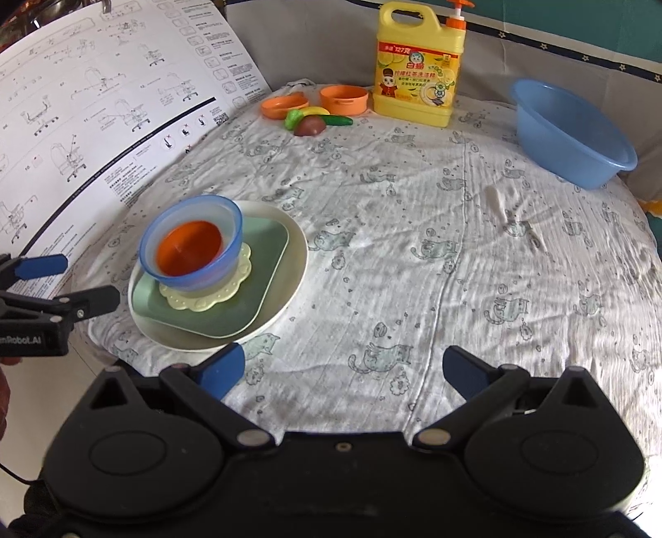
A string stretched from point x=439, y=234 to point x=108, y=150 would measure 536 mm.
Point x=439, y=234 appears at a camera distance of 324 mm.
The actual distance between point x=576, y=279 and point x=507, y=255 is close to 96 mm.
Looking through the camera, point x=507, y=255 is about 305 mm away.
Looking through the camera, point x=576, y=279 is about 281 mm away.
Seen from the camera, point x=449, y=317 lies at a depth of 259 mm.
